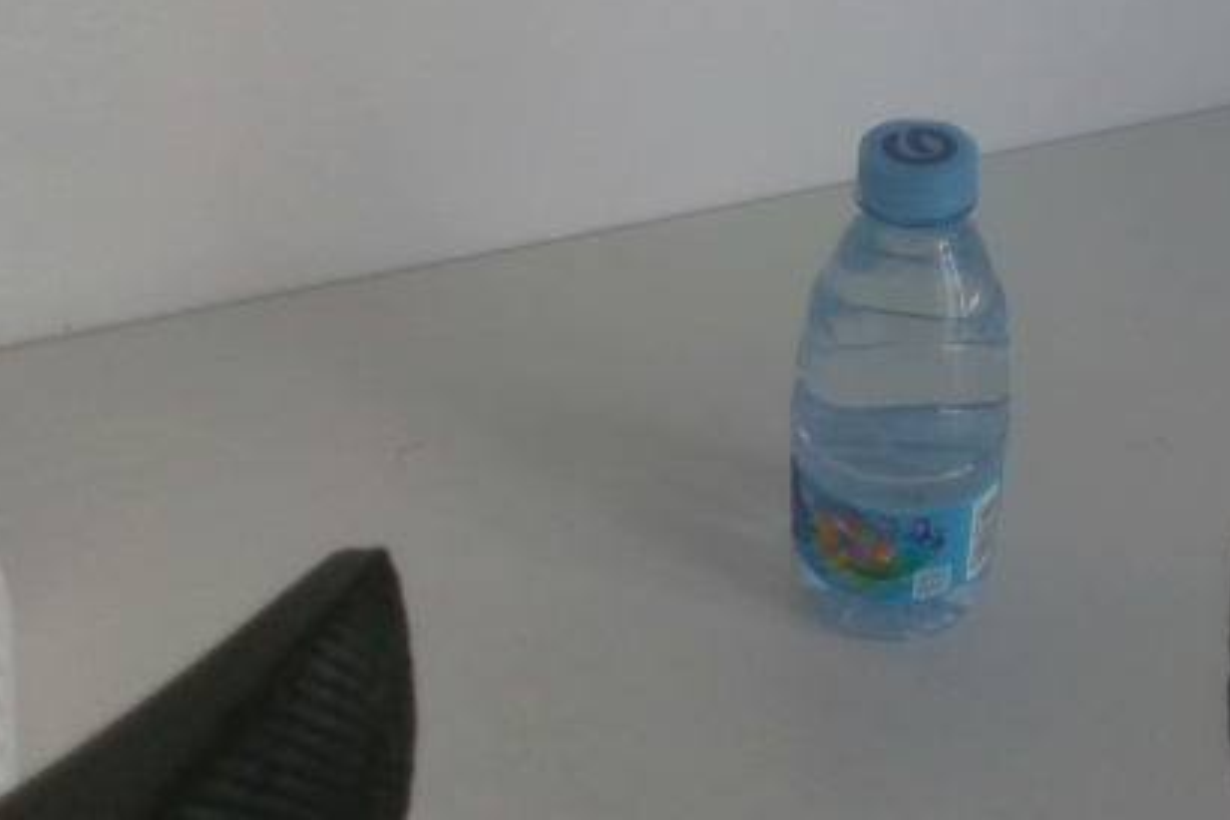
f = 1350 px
1. Which is physically smaller: the bottle, or the blue cap seen at (914, 151)?
blue cap
2. For moving the bottle to the blue cap seen at (914, 151), state the direction in the image: up or down.
up
3. which way must the blue cap seen at (914, 151) travel sideways to end up centred in the photo?
left
